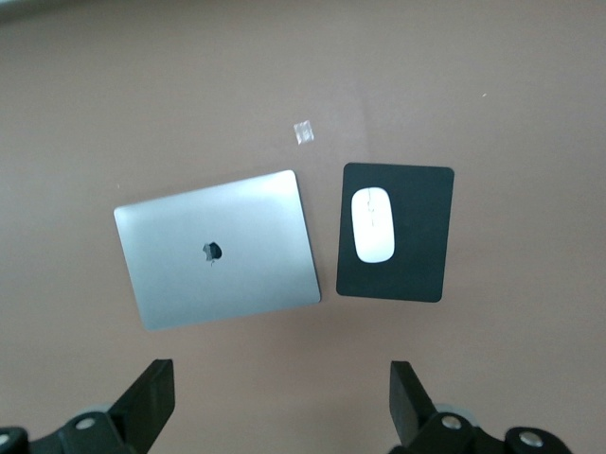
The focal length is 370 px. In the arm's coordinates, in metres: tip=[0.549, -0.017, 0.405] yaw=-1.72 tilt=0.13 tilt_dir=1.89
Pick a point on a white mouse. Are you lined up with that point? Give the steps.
White mouse: at (371, 205)
Going straight down, the gripper lands at: (330, 231)
Error right in the image ≈ 0.063 m
Error up in the image ≈ 0.040 m
Image right, in the arm's axes = (cos(yaw), sin(yaw)) = (cos(-1.72), sin(-1.72)) = (-0.149, -0.989)
Image up, in the arm's axes = (-sin(yaw), cos(yaw)) = (0.989, -0.149)
Move = error right × image right + error up × image up = 0.063 × (-0.149, -0.989) + 0.040 × (0.989, -0.149) = (0.030, -0.068) m
Target = tip + move = (0.549, -0.017) + (0.030, -0.068) = (0.579, -0.085) m
Distance to move = √(0.030² + (-0.068)²) = 0.074 m
Lined up (within 0.02 m)? 0.074 ≥ 0.02, so no
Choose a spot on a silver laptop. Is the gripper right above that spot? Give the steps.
Silver laptop: at (215, 253)
Going straight down, the gripper lands at: (330, 231)
Error right in the image ≈ -0.181 m
Error up in the image ≈ -0.030 m
Image right, in the arm's axes = (cos(yaw), sin(yaw)) = (cos(-1.72), sin(-1.72)) = (-0.149, -0.989)
Image up, in the arm's axes = (-sin(yaw), cos(yaw)) = (0.989, -0.149)
Move = error right × image right + error up × image up = -0.181 × (-0.149, -0.989) + (-0.030) × (0.989, -0.149) = (-0.003, 0.183) m
Target = tip + move = (0.549, -0.017) + (-0.003, 0.183) = (0.546, 0.166) m
Distance to move = √((-0.003)² + 0.183²) = 0.183 m
Lined up (within 0.02 m)? 0.183 ≥ 0.02, so no
